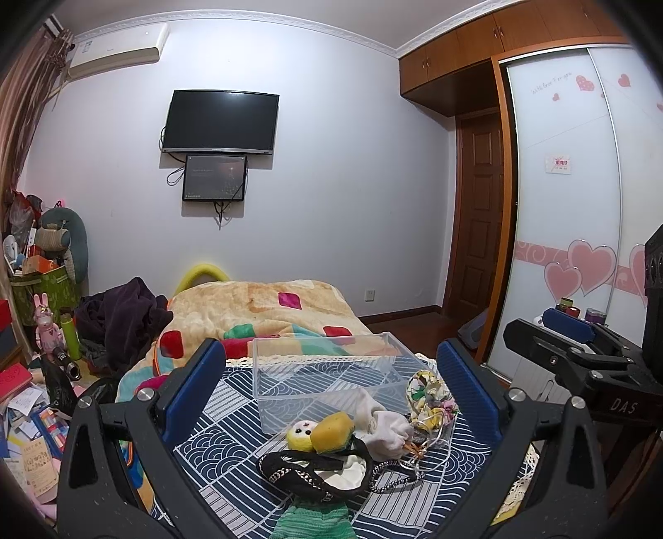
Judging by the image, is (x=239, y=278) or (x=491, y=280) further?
(x=491, y=280)

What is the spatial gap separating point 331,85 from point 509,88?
1269mm

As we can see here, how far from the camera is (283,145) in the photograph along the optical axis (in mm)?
1548

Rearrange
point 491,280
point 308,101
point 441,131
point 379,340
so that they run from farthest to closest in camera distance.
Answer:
point 441,131, point 491,280, point 308,101, point 379,340

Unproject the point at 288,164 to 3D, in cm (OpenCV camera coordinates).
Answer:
(-29.2, -69.5, 159.1)

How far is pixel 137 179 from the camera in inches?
46.73

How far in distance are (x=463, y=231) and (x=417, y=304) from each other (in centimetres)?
82.3

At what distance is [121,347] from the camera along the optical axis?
0.545m

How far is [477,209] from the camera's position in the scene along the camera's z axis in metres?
1.950

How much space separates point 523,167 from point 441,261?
4.741 feet

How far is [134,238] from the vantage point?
1.256 m

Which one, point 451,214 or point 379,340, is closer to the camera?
point 379,340

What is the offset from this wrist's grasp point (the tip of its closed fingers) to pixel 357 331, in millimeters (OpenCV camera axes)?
(82, 169, 682)

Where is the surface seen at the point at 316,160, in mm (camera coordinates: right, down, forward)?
(-108, -749, 1665)

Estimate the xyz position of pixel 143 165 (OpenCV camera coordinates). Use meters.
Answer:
(-1.193, -0.650, 1.182)

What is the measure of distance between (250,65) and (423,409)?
202.5 cm

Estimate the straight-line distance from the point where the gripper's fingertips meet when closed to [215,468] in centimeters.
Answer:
25.0

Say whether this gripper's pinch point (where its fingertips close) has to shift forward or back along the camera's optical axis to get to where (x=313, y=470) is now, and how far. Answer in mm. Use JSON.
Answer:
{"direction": "forward", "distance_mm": 44}

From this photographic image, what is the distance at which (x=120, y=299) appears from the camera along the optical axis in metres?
0.633

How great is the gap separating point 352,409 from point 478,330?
5.616 feet

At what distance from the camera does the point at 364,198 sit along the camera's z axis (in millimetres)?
1881

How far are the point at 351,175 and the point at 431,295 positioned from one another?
56.37 inches

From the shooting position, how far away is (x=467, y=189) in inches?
80.18

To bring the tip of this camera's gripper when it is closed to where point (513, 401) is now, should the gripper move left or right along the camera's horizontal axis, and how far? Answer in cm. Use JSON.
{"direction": "right", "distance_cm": 6.1}

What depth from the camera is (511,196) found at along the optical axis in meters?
1.081

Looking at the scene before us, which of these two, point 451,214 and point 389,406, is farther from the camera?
point 451,214

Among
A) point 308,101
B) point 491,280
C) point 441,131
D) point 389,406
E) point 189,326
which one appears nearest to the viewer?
point 389,406
